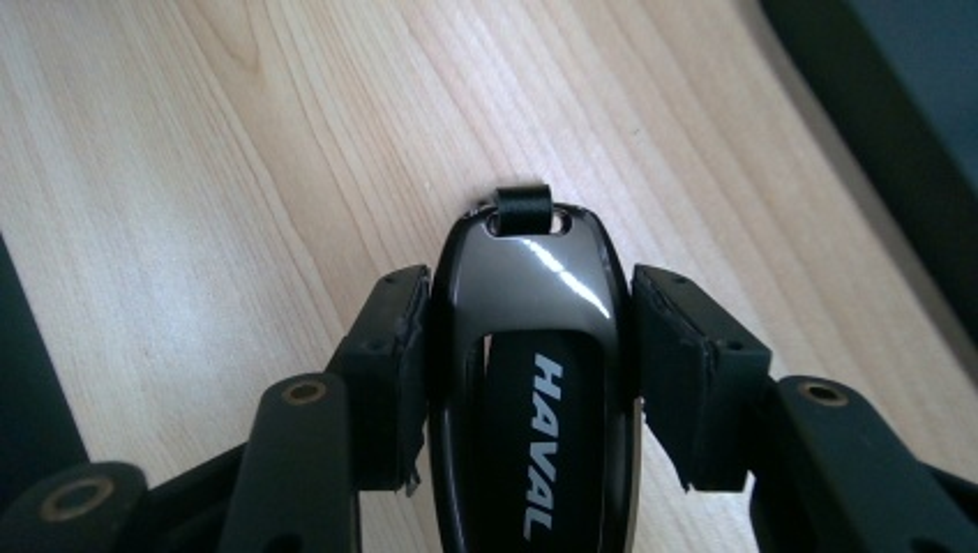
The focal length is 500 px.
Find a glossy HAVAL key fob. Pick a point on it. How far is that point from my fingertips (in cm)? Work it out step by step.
Where the fingertips would meet: at (527, 305), depth ≈ 11.2 cm
Glossy HAVAL key fob: at (531, 376), depth ≈ 8.8 cm
Ahead = object depth − fingertip depth = 8.8 − 11.2 = -2.4 cm
Right of the fingertips ≈ -0.1 cm
Down from the fingertips ≈ 1.1 cm
Total distance = √(ahead² + right² + down²) = √((-2.4)² + (-0.1)² + 1.1²) = 2.6 cm
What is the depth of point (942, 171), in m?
0.143
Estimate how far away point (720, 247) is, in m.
0.163
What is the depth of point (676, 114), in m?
0.168
